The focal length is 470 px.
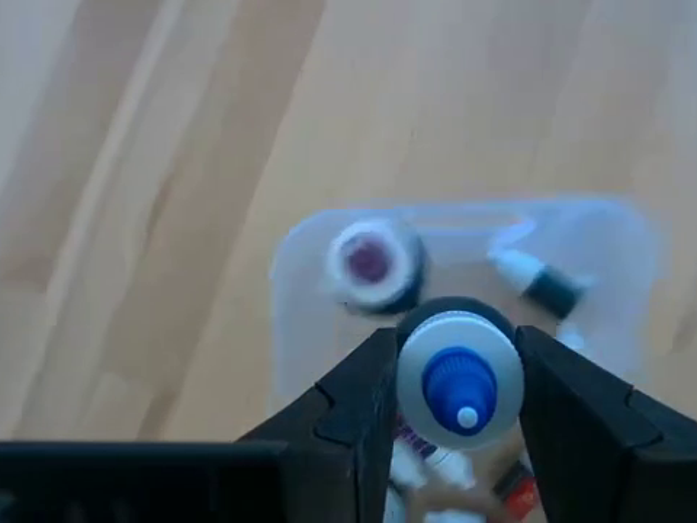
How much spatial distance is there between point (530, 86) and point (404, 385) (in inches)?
8.52

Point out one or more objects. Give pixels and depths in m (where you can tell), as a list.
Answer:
- blue-tipped bottle (459,381): 0.083 m
- clear tray (612,238)

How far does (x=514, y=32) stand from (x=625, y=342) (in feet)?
0.58

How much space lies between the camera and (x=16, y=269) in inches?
11.14

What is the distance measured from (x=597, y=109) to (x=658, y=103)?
0.03 meters

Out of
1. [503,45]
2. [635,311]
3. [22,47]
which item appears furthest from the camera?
[22,47]

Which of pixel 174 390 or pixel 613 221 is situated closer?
pixel 613 221

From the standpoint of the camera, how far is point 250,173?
26.8cm

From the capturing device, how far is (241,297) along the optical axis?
0.26 metres

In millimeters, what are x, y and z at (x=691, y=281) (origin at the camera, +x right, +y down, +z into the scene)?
(177, 10, 224)

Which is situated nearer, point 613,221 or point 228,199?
point 613,221

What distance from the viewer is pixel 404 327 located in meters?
0.10

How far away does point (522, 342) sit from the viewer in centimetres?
9.3

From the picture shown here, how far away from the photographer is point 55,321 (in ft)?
0.91

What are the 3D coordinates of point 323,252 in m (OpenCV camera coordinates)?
(-0.013, -0.005, 0.256)

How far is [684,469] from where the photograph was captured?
4.4 cm

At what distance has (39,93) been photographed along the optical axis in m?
0.29
